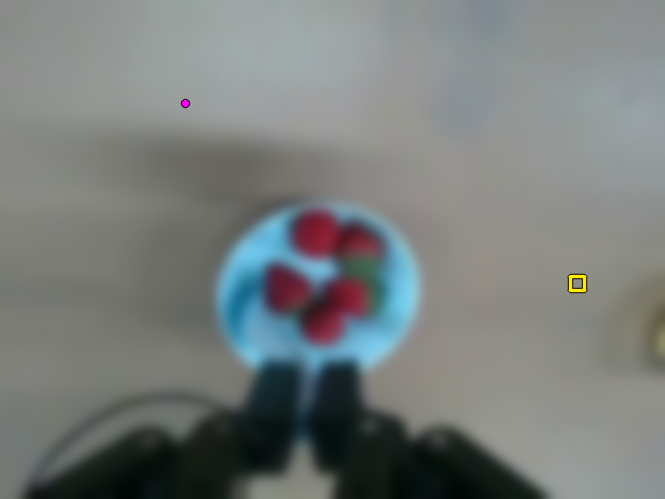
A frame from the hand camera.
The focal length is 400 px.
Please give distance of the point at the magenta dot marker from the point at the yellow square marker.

32.7 cm

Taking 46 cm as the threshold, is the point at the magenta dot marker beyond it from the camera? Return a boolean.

False

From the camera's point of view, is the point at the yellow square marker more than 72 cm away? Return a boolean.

False

